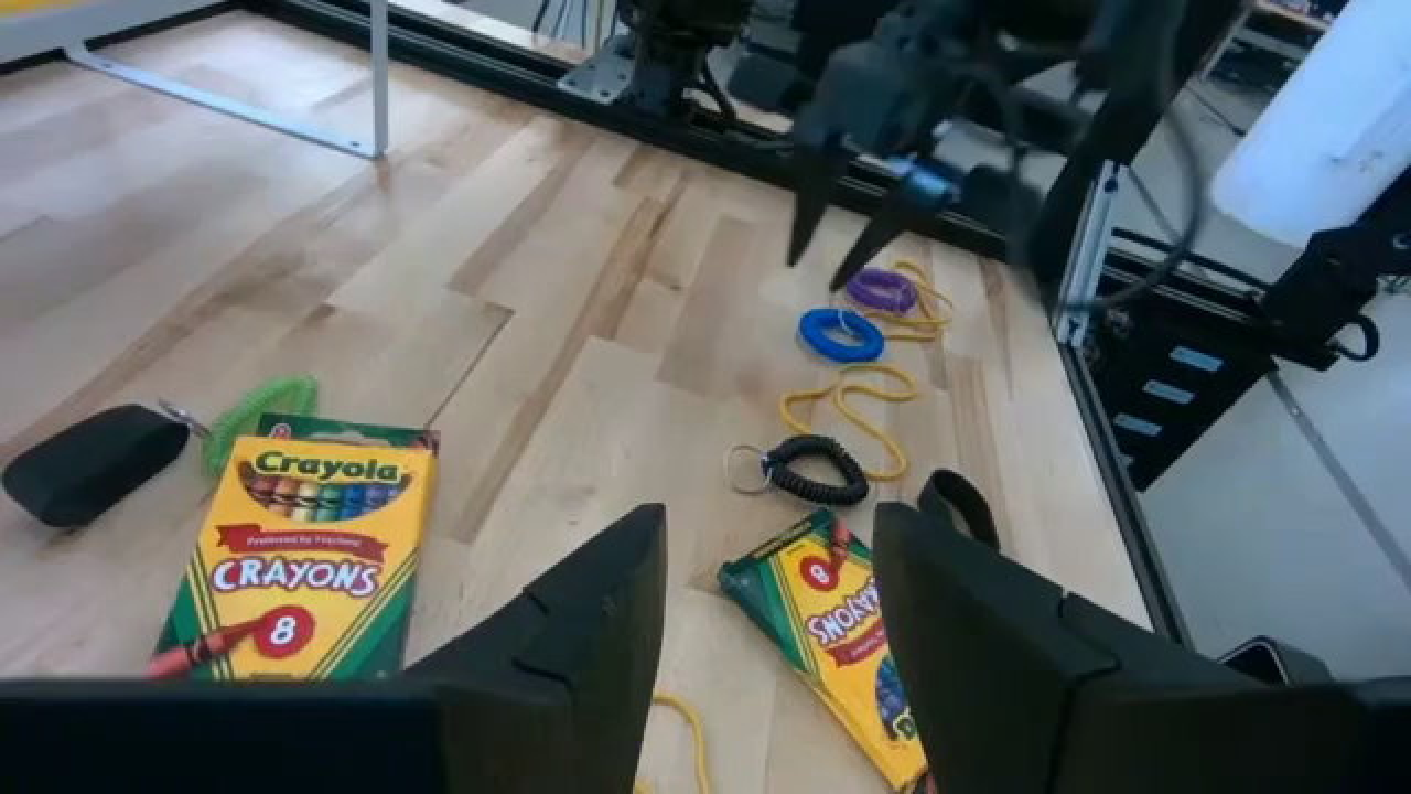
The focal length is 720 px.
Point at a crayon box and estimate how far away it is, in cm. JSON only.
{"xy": [300, 570], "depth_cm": 24.6}
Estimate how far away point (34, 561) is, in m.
0.238
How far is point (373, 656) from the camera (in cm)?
23.6
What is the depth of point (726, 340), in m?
0.433
